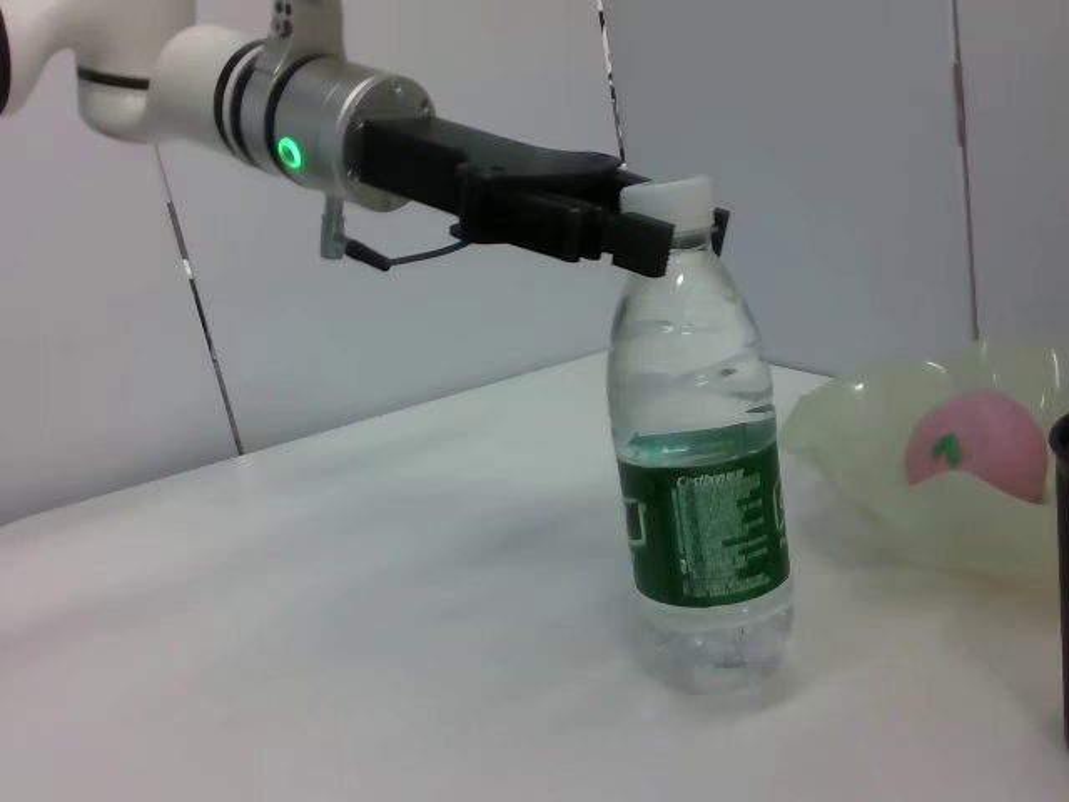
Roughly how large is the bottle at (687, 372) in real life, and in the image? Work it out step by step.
True size ≈ 19.6 cm
Endpoints: (668, 184), (721, 689)
Size in the image = √((721 − 668)² + (689 − 184)²) = 508 px
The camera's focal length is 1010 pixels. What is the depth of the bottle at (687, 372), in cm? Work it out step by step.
Depth = focal length × true size ÷ size in the image = 1010 × 19.6 ÷ 508 = 39.0 cm
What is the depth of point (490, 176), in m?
0.372
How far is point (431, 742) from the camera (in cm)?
39.8
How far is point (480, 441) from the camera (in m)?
0.771
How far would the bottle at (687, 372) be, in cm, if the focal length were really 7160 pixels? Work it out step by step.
Depth = focal length × true size ÷ size in the image = 7160 × 19.6 ÷ 508 = 276.3 cm
